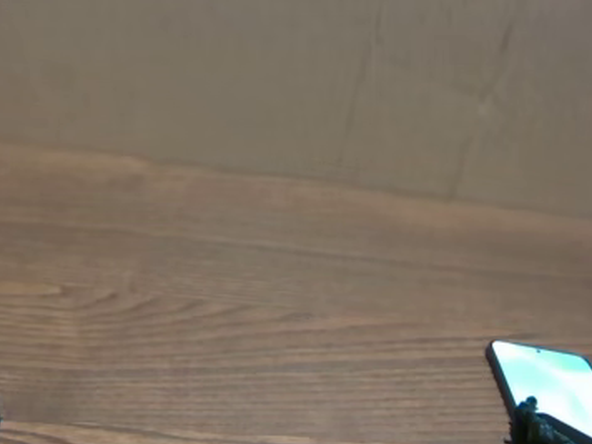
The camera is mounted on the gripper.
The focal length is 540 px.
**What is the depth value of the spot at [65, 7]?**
53.1 cm, roughly.

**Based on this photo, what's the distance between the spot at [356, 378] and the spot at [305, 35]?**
Estimated: 36.8 cm.

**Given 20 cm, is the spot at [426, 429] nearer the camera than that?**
no

